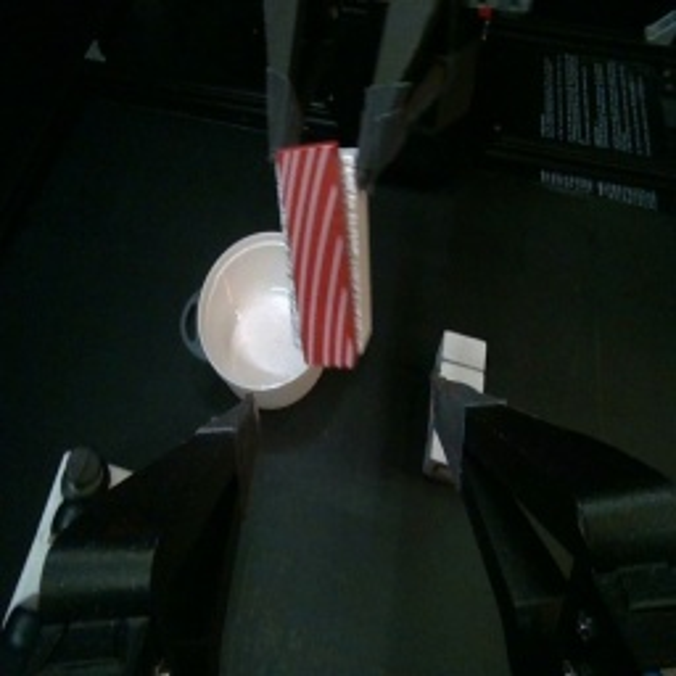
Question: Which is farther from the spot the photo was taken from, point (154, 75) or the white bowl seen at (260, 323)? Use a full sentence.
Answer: When point (154, 75) and the white bowl seen at (260, 323) are compared by camera distance, the farther is point (154, 75).

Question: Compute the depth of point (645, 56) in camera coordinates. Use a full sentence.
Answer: As far as I can tell, point (645, 56) is 64.2 cm from the camera.

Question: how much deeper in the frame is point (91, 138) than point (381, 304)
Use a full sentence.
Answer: Subtracting the depth of point (381, 304) from that of point (91, 138) gives 9.8 cm.

